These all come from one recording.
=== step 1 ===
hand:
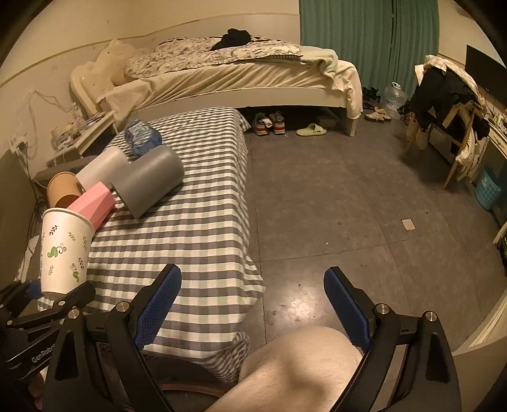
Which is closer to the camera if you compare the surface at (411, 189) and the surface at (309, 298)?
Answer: surface at (309, 298)
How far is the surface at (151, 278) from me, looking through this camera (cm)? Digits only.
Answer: 19.4
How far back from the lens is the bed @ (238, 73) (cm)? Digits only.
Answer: 100.2
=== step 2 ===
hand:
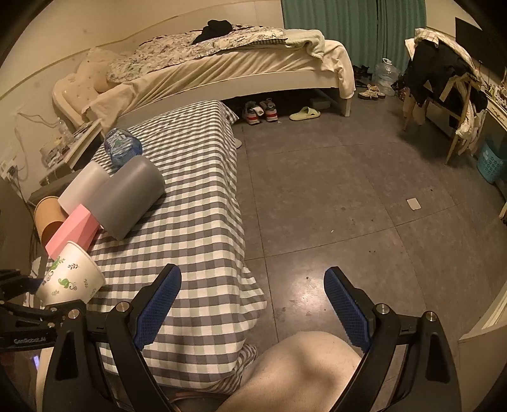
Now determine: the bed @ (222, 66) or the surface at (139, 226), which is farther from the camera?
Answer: bed @ (222, 66)
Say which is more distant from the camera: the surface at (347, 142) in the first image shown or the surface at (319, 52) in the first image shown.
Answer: surface at (347, 142) in the first image shown
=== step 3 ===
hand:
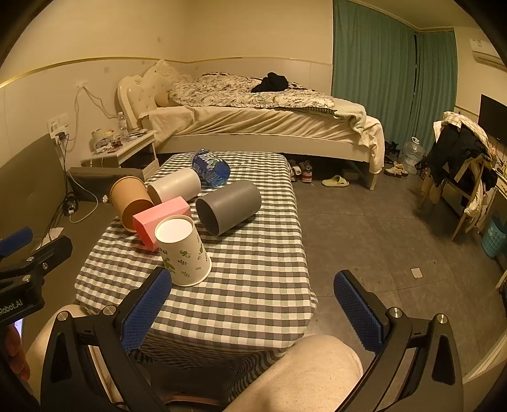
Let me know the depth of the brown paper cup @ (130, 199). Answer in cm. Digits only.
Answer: 29.5
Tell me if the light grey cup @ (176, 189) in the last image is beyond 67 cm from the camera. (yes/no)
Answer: no
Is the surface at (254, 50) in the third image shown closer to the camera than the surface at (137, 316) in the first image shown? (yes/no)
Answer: no
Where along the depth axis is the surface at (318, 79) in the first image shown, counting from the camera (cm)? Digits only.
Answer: 102.5
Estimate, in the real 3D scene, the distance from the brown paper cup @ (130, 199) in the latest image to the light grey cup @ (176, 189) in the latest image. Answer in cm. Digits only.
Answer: 9.6
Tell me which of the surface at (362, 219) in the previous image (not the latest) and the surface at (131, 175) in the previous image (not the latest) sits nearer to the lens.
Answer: surface at (131, 175) in the previous image (not the latest)
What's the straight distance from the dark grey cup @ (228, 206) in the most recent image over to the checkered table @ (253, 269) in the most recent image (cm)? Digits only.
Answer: 10.6
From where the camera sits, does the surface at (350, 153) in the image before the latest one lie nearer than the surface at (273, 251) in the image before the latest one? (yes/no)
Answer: no
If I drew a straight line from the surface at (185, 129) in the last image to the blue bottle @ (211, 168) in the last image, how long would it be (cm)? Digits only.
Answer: 112.1
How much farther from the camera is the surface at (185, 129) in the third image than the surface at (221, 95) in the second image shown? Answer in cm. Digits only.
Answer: 24.4
